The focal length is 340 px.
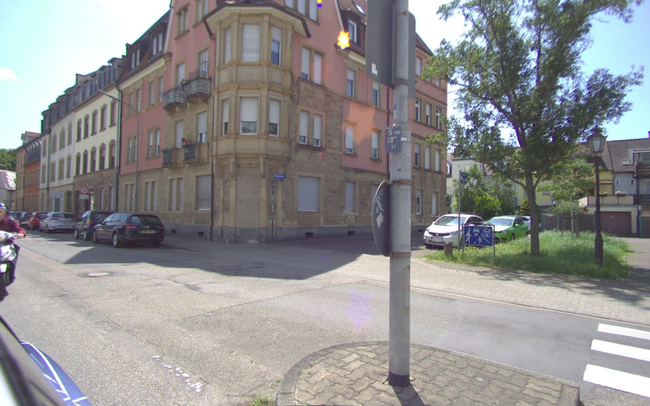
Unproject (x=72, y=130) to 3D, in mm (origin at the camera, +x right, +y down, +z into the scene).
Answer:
(-25191, -7112, 34457)

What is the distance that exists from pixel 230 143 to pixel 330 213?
6.63 meters

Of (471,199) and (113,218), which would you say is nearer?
(113,218)

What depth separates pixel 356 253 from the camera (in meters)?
12.3

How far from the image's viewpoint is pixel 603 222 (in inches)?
381

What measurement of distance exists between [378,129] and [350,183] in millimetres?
4443

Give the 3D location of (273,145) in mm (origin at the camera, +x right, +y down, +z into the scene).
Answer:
(-2179, -2587, 15912)

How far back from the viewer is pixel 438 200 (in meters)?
27.0

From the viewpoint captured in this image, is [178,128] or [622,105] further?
[178,128]

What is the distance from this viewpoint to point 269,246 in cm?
1445

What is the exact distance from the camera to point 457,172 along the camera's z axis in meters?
38.5

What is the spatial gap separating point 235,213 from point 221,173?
209 centimetres

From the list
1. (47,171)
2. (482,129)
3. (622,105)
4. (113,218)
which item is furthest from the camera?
(47,171)

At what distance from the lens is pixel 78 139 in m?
33.3

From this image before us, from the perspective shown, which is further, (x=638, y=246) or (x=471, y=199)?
(x=471, y=199)

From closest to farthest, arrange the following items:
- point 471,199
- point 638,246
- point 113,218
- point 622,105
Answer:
1. point 622,105
2. point 113,218
3. point 638,246
4. point 471,199

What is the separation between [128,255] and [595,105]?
614 inches

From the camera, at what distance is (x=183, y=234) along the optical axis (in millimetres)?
18825

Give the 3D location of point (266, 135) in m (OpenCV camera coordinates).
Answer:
(-2.43, -2.98, 15.49)

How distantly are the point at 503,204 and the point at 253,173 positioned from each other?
25.8 m

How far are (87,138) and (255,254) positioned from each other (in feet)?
92.9

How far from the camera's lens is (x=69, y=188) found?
34511mm

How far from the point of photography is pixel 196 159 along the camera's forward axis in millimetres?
17245
